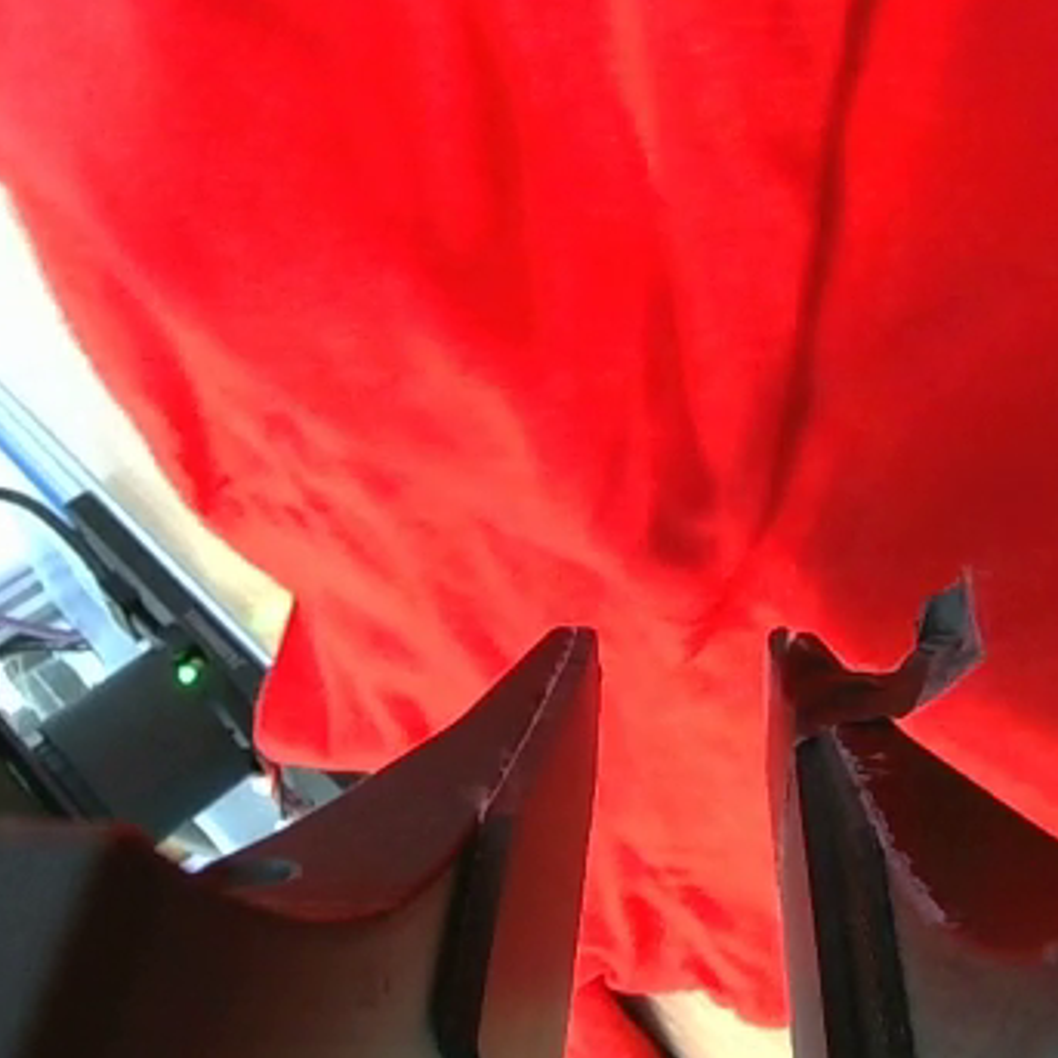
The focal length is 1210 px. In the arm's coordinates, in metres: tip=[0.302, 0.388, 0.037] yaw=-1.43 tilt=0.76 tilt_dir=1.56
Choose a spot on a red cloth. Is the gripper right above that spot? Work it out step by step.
Red cloth: pixel (673, 208)
Going straight down, the gripper lands at: (751, 587)
Error right in the picture ≈ -0.011 m
Error up in the picture ≈ 0.052 m
Picture right, in the arm's axes = (cos(yaw), sin(yaw)) = (cos(-1.43), sin(-1.43)) = (0.140, -0.990)
Picture up, in the arm's axes = (-sin(yaw), cos(yaw)) = (0.990, 0.140)
Move = error right * picture right + error up * picture up = -0.011 * (0.140, -0.990) + 0.052 * (0.990, 0.140) = (0.050, 0.018) m
Goal = tip + move = (0.302, 0.388) + (0.050, 0.018) = (0.352, 0.406) m
Distance to move = sqrt(0.050^2 + 0.018^2) = 0.053 m
Lined up (within 0.02 m)? 0.053 >= 0.02, so no
